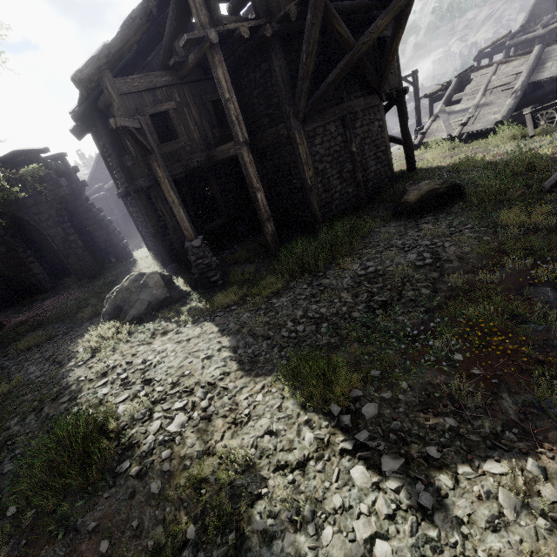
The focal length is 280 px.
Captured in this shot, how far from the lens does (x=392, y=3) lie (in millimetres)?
9156

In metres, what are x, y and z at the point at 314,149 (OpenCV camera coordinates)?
(1.35, -4.82, 10.39)

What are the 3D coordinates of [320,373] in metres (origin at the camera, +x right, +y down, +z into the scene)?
(0.66, 1.49, 4.36)

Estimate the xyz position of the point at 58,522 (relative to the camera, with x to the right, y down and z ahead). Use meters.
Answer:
(-2.68, 2.97, 3.39)

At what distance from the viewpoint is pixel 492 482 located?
2.83 meters

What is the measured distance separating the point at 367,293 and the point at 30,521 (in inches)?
264

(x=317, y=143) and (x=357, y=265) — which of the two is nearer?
(x=357, y=265)

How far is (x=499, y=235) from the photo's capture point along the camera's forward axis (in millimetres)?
6590

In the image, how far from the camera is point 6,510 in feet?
11.9

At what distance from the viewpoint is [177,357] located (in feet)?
19.5

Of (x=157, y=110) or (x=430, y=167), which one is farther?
(x=430, y=167)

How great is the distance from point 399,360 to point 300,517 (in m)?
2.64

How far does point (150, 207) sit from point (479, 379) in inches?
485

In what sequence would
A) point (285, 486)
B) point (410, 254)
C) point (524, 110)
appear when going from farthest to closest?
point (524, 110) → point (410, 254) → point (285, 486)

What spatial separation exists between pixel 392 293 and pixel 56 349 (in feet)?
30.2

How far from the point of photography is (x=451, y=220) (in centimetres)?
831

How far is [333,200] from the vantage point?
1132cm

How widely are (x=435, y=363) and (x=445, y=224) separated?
17.9ft

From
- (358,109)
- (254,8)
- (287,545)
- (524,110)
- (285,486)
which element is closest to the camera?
(287,545)

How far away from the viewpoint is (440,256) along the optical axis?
684cm

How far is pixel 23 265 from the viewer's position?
50.0 feet

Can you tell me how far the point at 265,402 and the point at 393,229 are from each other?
7.04 m

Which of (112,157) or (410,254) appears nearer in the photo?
(410,254)
